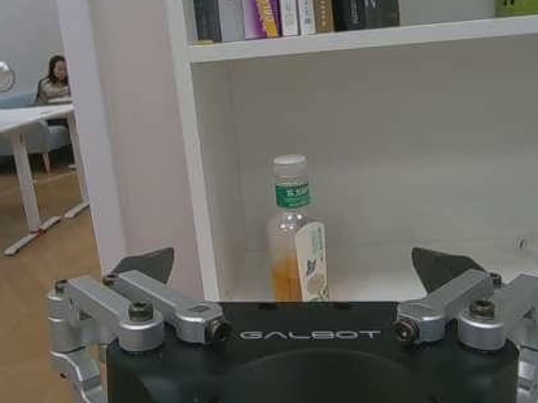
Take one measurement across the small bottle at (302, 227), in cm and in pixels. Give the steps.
True span ≈ 6.8 cm
Edges: (268, 229), (322, 226)
Span in pixels = √((322 − 268)² + (229 − 226)²) = 54 px
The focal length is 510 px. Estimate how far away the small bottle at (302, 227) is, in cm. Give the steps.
Distance from the camera = focal length × true span / span in pixels = 510 × 6.8 / 54 = 64.2 cm
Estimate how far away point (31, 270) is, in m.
2.728
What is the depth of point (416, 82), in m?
0.772
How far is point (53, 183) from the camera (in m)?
4.507
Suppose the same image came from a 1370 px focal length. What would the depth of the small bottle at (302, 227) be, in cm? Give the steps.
Distance from the camera = focal length × true span / span in pixels = 1370 × 6.8 / 54 = 172.5 cm
